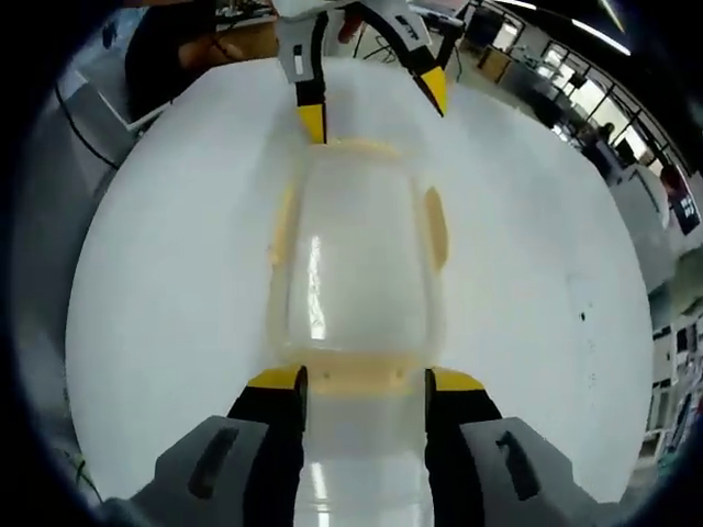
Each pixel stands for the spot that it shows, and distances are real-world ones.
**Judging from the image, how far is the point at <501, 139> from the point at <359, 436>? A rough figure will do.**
Approx. 41 centimetres

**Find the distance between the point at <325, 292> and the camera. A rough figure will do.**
Approx. 15 centimetres

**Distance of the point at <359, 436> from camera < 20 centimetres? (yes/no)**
Yes

